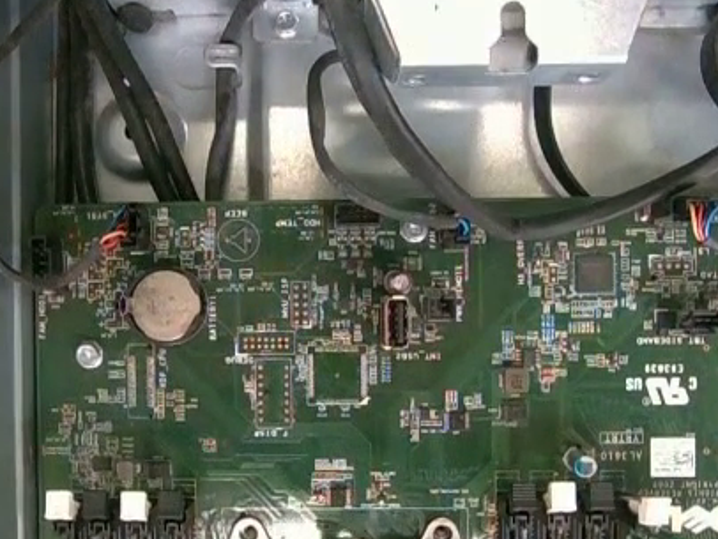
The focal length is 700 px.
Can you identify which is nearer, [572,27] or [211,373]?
[572,27]

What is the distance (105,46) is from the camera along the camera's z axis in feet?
0.692

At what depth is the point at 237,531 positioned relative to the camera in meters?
0.195

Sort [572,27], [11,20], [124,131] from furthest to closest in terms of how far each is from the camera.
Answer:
[124,131]
[11,20]
[572,27]

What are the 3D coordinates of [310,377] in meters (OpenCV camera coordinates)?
(-0.014, 0.031, 0.201)

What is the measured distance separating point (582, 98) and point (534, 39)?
4.11 inches

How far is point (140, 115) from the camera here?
21.2 cm

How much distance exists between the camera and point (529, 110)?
0.221 meters

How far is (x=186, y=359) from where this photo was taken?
20.0 centimetres

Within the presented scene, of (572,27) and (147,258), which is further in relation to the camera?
(147,258)

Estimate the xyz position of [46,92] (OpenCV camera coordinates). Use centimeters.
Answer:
(-9.6, -5.4, 21.3)

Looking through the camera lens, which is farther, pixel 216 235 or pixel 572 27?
pixel 216 235

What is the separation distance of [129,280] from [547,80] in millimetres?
127

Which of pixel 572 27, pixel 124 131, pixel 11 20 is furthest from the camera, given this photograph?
pixel 124 131

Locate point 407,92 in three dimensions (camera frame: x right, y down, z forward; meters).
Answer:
(0.014, -0.053, 0.220)

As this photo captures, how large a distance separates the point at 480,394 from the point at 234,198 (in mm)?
95

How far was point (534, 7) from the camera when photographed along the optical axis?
126 millimetres

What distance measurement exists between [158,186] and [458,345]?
10.1 centimetres

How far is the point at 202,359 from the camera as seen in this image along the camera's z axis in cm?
20.0

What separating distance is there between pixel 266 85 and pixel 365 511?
0.433 feet

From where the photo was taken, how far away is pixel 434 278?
0.672ft

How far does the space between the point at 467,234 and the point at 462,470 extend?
68 millimetres

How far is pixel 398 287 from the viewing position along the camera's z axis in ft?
0.629
